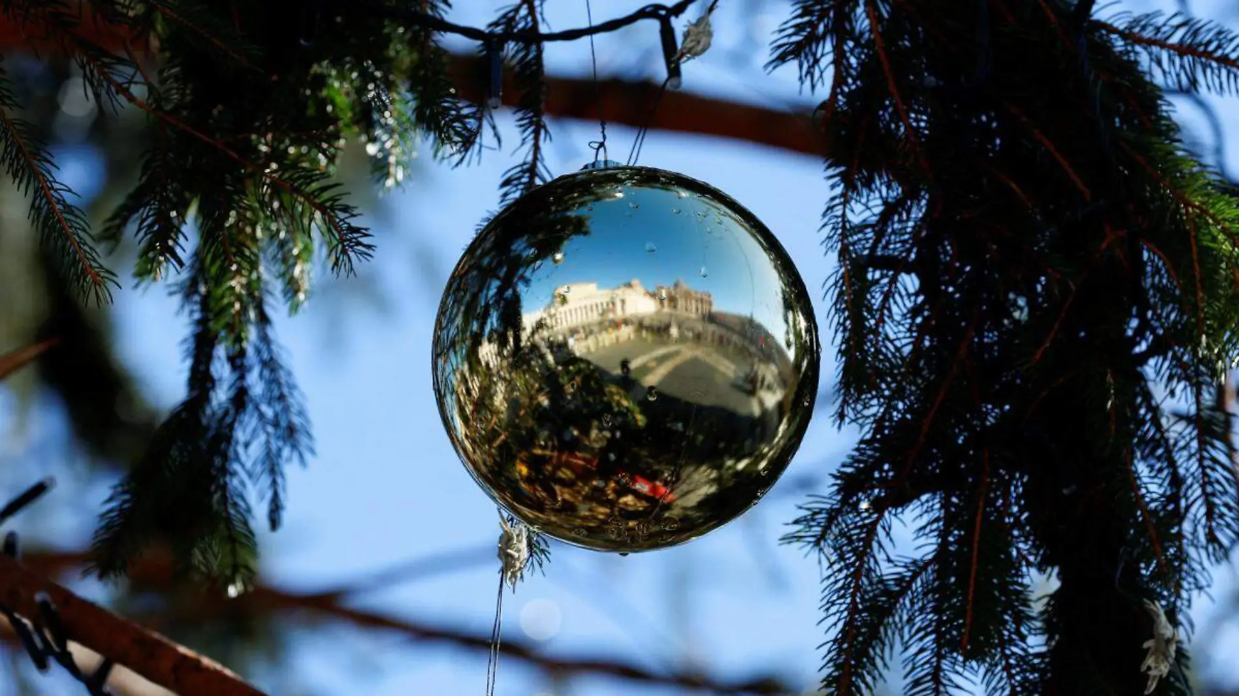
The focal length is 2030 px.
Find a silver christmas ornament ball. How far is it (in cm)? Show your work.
Pixel: (626, 360)
Edges: (447, 281), (801, 434)
Span in pixels = sqrt((801 - 447)**2 + (434 - 281)**2) = 386 px
True span ~ 10.0 cm
Depth = focal length * true span / span in pixels = 2030 * 10.0 / 386 = 52.6 cm
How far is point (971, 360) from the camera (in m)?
0.651
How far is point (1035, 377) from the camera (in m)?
0.639
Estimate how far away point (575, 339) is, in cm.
51.8
